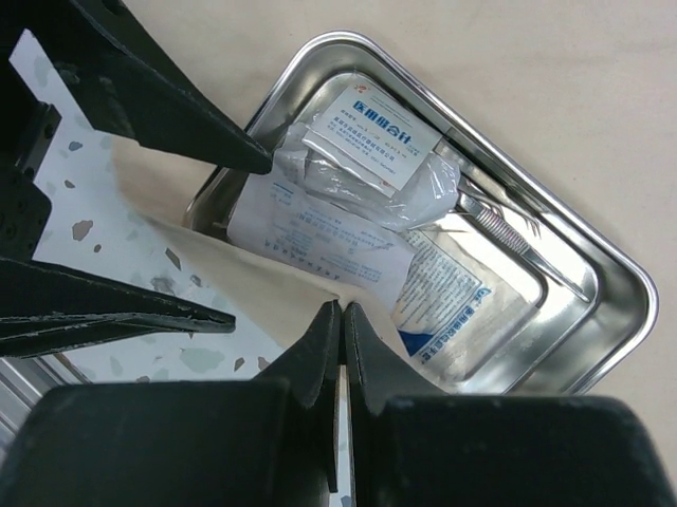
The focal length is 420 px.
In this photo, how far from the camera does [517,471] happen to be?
30 mm

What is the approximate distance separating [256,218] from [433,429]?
238mm

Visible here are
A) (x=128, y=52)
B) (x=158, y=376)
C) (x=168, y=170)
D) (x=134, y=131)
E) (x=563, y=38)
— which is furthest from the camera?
(x=158, y=376)

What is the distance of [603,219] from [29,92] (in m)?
0.297

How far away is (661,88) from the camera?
0.776 ft

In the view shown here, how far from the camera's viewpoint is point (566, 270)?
10.24 inches

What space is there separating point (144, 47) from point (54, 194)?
21.5 centimetres

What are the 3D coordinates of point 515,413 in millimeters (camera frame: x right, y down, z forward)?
(13, 12, 32)

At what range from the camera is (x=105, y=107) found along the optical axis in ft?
0.516

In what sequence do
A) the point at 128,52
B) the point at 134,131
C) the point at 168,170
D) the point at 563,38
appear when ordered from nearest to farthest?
the point at 128,52, the point at 134,131, the point at 563,38, the point at 168,170

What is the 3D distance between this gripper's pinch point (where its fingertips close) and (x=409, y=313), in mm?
127

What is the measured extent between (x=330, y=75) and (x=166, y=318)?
0.189m

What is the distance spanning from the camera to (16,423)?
0.333 m

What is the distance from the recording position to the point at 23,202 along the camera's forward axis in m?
0.148

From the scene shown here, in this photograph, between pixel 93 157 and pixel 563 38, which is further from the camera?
pixel 93 157

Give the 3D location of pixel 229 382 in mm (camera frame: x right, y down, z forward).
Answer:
(-10, 10, 34)

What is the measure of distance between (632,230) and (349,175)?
0.577 feet

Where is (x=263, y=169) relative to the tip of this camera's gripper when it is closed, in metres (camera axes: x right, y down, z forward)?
(-0.035, -0.058, 0.034)

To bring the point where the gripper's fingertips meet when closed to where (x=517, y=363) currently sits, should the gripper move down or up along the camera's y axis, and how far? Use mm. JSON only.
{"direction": "down", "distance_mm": 51}

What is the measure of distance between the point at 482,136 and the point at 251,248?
150 millimetres

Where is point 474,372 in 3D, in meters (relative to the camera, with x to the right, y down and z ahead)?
(0.086, 0.075, 0.279)

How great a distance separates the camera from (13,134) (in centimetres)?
15.3

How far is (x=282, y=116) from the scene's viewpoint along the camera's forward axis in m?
0.253

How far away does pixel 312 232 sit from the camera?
0.827 ft

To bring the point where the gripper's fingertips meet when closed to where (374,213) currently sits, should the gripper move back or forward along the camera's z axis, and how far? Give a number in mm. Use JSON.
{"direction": "forward", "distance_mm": 104}

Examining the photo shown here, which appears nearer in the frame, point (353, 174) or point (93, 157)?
point (353, 174)

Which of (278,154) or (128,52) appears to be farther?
(278,154)
